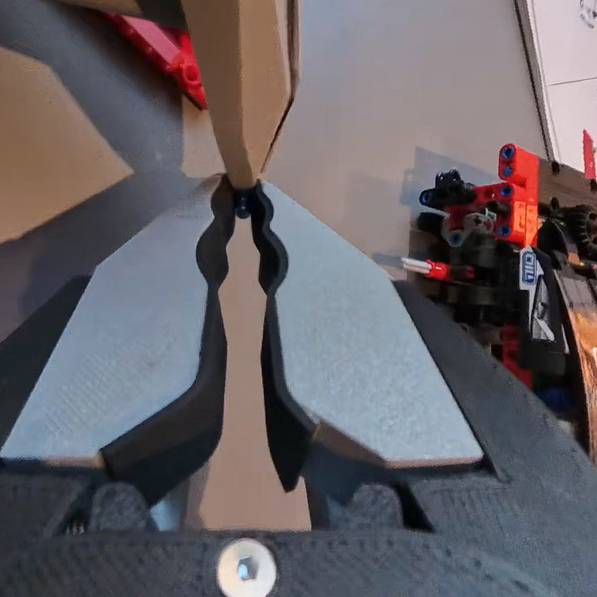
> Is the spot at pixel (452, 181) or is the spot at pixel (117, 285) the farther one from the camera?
the spot at pixel (452, 181)
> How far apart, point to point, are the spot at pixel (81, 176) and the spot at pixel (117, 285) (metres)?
0.074 m
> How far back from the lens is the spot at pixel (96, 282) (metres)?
0.091 m
